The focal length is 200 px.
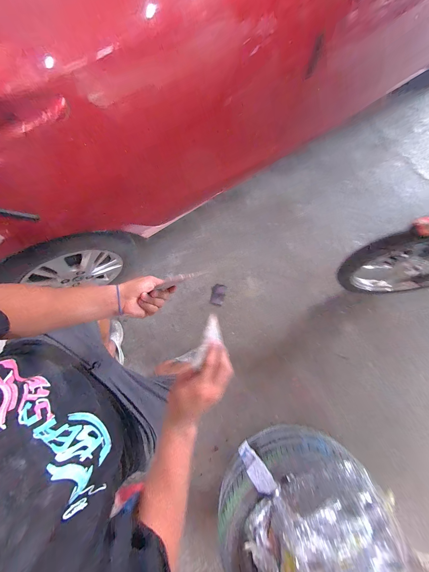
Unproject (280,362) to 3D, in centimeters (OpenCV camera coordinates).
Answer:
(36.0, 41.6, 110.6)

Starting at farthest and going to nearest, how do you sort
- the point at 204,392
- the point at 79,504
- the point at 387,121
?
1. the point at 387,121
2. the point at 204,392
3. the point at 79,504

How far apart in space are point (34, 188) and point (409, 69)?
5.894 ft

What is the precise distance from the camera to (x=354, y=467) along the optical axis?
2.714 feet

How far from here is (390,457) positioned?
1108 millimetres

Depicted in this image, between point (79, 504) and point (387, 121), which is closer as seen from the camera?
point (79, 504)

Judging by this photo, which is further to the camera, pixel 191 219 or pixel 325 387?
pixel 191 219

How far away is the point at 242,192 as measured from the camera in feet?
4.175

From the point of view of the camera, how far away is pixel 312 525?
2.271 feet

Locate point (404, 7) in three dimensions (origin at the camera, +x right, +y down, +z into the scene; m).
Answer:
(0.810, -1.186, 0.869)

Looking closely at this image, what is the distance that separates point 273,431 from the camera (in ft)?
3.315

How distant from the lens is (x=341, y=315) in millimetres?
1145

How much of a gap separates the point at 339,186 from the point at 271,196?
0.446m

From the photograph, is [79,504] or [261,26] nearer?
[79,504]

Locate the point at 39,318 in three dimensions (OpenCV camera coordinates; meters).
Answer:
(-0.296, 0.054, 0.344)

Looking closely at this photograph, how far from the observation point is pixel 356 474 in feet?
2.610

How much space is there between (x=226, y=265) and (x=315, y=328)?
609mm

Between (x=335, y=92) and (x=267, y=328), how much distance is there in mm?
1077

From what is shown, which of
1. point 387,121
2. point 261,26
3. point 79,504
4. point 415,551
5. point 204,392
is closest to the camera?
point 79,504

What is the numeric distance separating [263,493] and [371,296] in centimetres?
106.3

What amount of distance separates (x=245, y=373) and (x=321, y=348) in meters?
0.428

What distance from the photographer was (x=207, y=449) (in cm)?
111.4

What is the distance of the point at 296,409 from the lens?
1.042 meters
